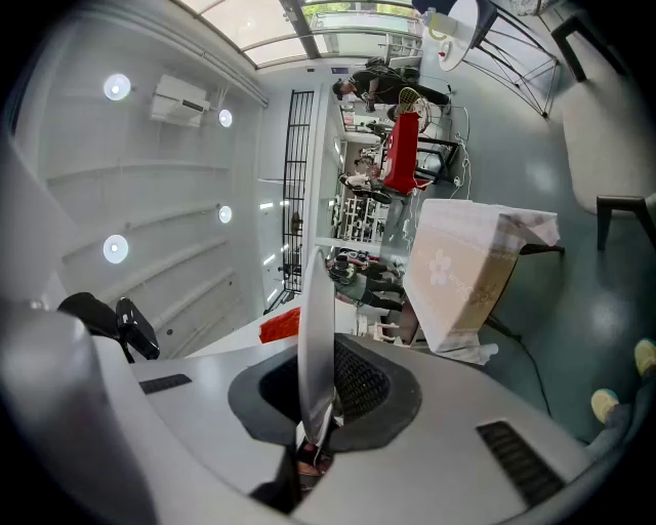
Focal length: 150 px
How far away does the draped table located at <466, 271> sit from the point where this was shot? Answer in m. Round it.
0.5 m.

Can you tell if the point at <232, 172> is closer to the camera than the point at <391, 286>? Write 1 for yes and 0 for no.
0

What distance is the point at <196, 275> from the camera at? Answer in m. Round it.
4.7 m.

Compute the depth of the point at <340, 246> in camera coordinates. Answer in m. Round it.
5.4 m.

